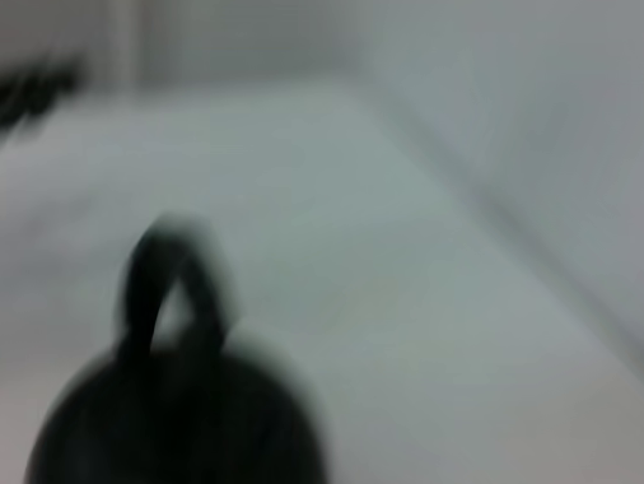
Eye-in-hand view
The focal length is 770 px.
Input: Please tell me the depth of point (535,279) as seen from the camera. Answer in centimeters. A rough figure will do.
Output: 54 centimeters
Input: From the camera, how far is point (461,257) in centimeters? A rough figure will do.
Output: 55 centimeters
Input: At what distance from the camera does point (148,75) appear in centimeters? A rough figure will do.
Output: 96 centimeters
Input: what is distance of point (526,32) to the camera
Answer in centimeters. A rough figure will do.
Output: 52 centimeters
